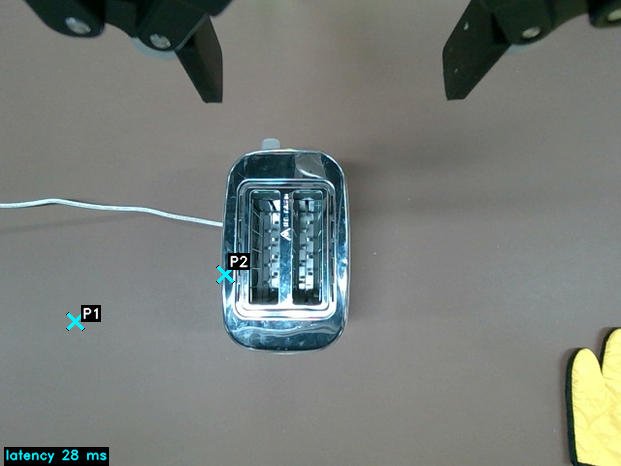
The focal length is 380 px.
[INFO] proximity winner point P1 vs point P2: point P2
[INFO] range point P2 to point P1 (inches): 14
